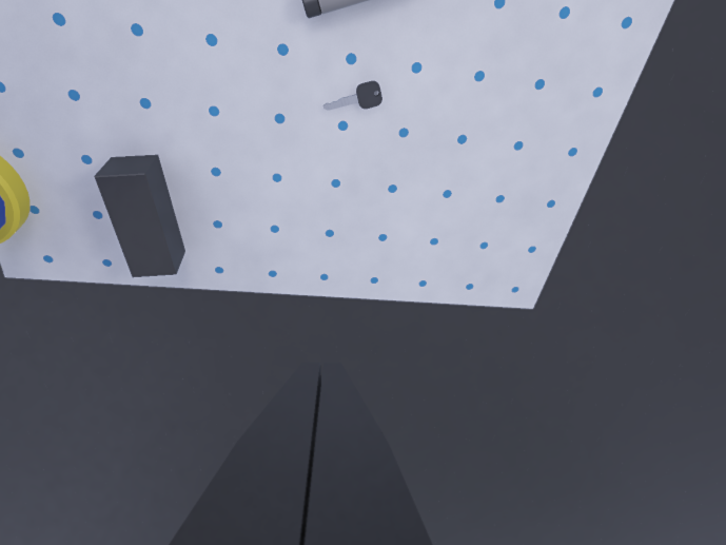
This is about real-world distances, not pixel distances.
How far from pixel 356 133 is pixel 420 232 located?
0.366 ft

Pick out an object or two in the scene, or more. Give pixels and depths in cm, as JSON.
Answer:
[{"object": "box", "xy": [141, 214], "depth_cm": 35.8}, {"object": "key", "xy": [360, 97], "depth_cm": 35.6}]

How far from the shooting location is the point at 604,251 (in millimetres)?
1345

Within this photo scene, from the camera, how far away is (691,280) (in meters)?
1.441

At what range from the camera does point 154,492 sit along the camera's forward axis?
6.025 feet

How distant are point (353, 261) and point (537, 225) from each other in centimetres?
17.6

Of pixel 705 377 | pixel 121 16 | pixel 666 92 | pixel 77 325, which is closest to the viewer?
pixel 121 16

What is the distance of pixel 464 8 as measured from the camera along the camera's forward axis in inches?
13.05

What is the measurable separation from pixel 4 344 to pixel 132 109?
1352 millimetres

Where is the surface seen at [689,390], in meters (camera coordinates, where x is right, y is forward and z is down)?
(1.212, 1.761, 0.438)

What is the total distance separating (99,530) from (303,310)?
4.836 ft

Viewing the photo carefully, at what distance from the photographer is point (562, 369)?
1.626m

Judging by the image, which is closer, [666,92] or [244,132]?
[244,132]

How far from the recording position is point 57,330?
1.330 metres

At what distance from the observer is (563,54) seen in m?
0.356

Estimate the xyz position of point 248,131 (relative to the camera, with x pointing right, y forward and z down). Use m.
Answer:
(-0.090, 0.367, -0.110)

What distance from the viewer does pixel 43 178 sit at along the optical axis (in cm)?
37.3

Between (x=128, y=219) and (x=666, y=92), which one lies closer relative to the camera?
(x=128, y=219)
